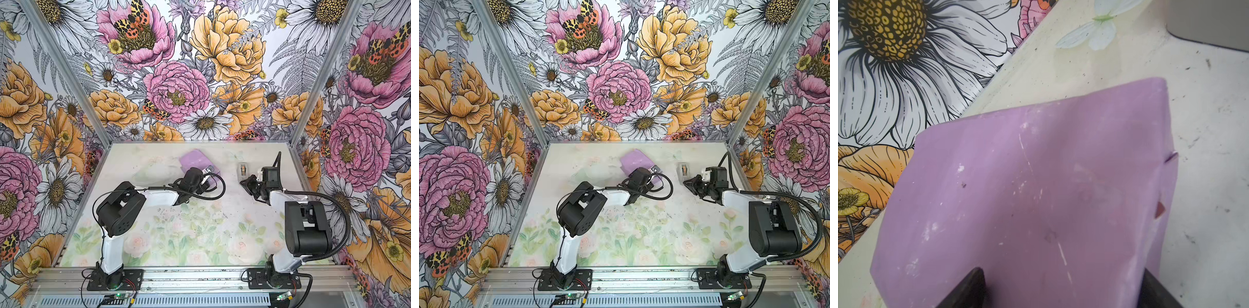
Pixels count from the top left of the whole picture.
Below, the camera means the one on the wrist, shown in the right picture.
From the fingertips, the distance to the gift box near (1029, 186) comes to 1.8 inches.
